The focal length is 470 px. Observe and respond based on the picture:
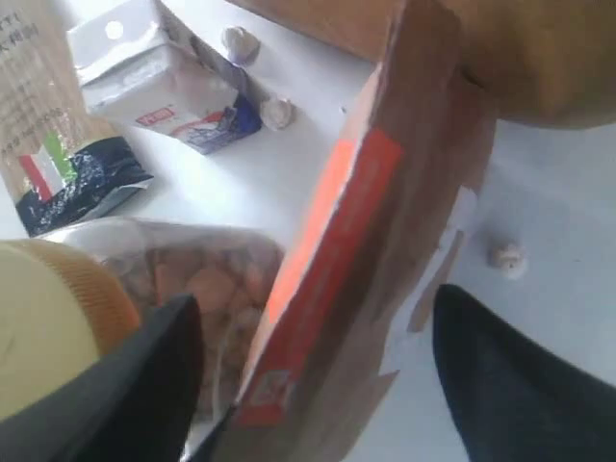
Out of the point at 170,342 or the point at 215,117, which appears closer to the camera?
the point at 170,342

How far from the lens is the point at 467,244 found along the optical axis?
25.4 cm

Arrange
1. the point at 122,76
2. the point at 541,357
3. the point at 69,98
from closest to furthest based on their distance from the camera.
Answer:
the point at 541,357 < the point at 122,76 < the point at 69,98

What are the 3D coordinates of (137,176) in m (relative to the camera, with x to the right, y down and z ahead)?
(-0.104, -0.021, 0.294)

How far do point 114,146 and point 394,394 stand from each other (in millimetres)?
218

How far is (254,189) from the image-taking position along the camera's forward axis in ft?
0.949

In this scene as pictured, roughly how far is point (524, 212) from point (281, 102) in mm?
147

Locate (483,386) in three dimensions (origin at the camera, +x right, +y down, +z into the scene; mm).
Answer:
(31, 31, 85)

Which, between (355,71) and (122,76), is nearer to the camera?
(122,76)

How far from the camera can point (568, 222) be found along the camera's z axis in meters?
0.244

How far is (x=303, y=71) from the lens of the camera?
28.9cm

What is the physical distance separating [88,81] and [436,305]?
157 millimetres

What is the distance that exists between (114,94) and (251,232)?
114 mm

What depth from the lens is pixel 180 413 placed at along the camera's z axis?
10.8cm

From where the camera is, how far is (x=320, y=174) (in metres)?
0.279

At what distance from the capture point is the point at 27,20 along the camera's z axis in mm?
320

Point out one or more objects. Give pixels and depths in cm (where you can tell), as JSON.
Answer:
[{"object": "carton", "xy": [168, 88], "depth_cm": 19.1}, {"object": "spaghetti pack", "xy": [49, 124], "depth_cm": 29.7}, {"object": "jar", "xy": [59, 318], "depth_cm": 12.3}, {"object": "upright pouch", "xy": [385, 220]}]

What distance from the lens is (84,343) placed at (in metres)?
0.120
